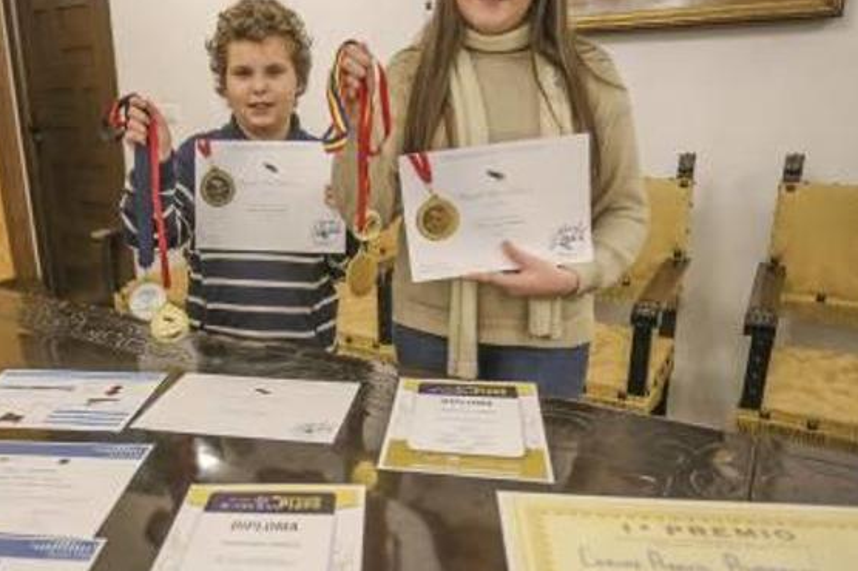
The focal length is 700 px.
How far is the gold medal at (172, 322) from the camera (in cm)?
116.2
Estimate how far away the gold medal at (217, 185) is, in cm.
131.6
